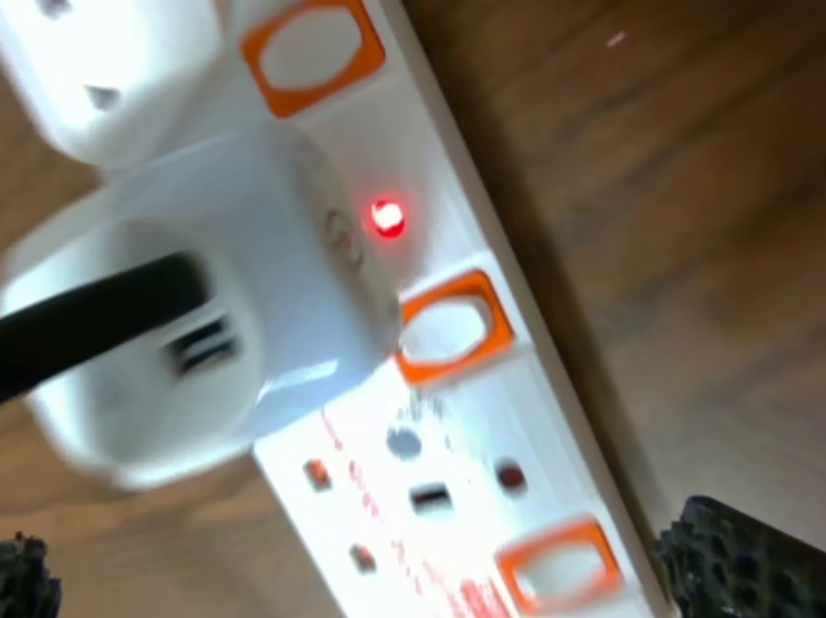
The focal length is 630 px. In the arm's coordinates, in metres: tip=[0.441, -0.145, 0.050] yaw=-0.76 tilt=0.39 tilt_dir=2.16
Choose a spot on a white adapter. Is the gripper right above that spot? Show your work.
White adapter: at (168, 405)
Where the gripper would land: (400, 463)
Error right in the image ≈ -0.029 m
Error up in the image ≈ 0.022 m
Image right, in the arm's axes = (cos(yaw), sin(yaw)) = (cos(-0.76), sin(-0.76)) = (0.725, -0.689)
Image up, in the arm's axes = (-sin(yaw), cos(yaw)) = (0.689, 0.725)
Move = error right × image right + error up × image up = -0.029 × (0.725, -0.689) + 0.022 × (0.689, 0.725) = (-0.006, 0.036) m
Target = tip + move = (0.441, -0.145) + (-0.006, 0.036) = (0.435, -0.109) m
Distance to move = √((-0.006)² + 0.036²) = 0.036 m
Lined up (within 0.02 m)? 0.036 ≥ 0.02, so no
